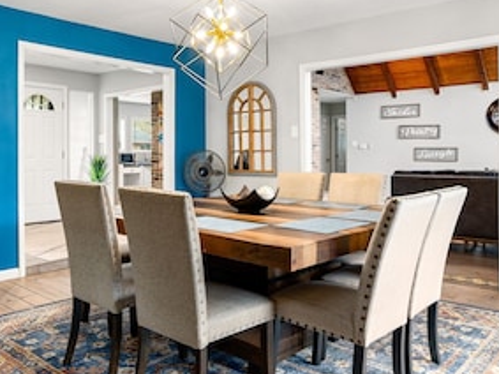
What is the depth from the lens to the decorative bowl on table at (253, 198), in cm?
273.6
